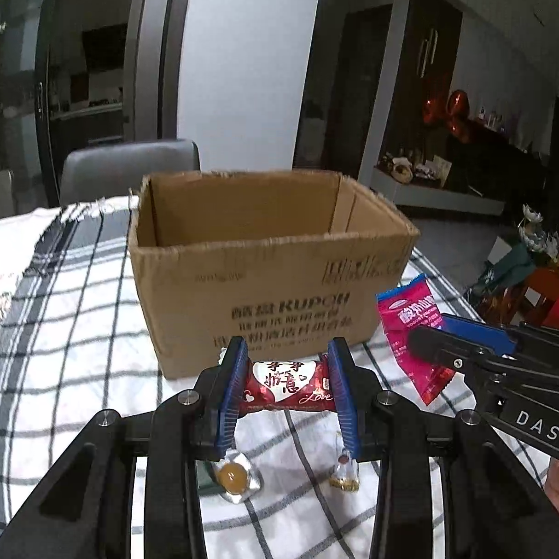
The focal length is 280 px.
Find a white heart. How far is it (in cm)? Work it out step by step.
Position in the image: (284, 379)
Edges: (258, 382), (310, 380)
Size in pixels = √((310 − 258)² + (382 − 380)²) = 52 px
Actual size ≈ 2.1 cm
Distance = focal length × actual size / size in pixels = 280 × 2.1 / 52 = 11.3 cm
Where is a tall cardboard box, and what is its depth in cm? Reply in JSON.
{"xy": [281, 260], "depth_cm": 19.4}
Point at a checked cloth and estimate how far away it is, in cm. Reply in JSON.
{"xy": [72, 352], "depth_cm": 24.4}
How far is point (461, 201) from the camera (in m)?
2.436
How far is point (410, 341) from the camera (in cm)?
15.1
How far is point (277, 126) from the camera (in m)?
1.263
